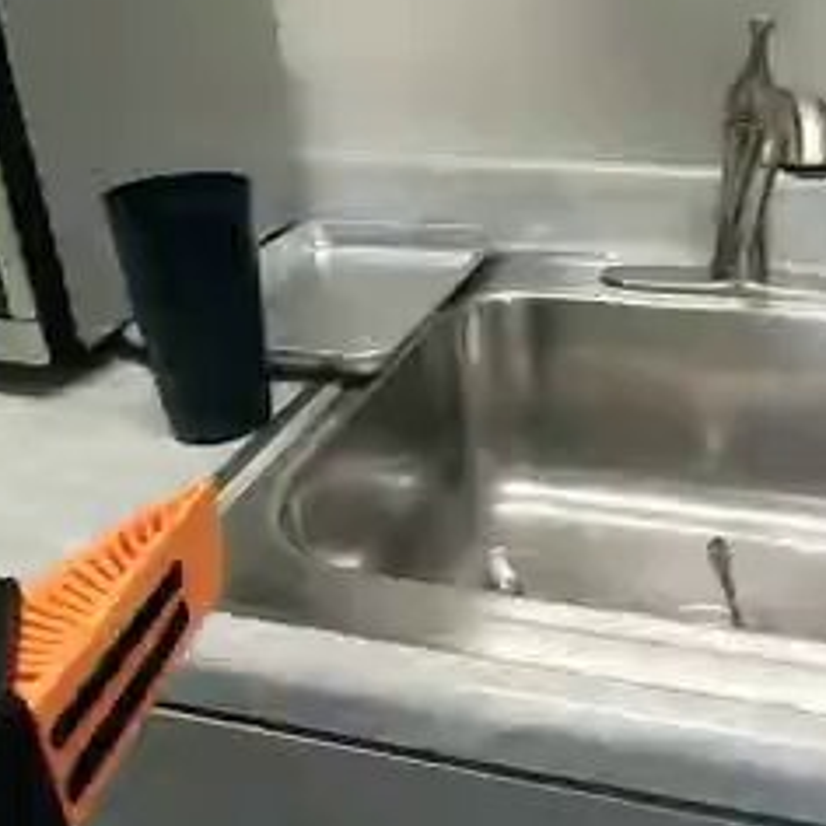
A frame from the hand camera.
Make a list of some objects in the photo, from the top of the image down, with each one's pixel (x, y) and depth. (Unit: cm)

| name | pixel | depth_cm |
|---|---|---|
| black cup | [187, 246] | 49.1 |
| metal tray | [341, 299] | 78.3 |

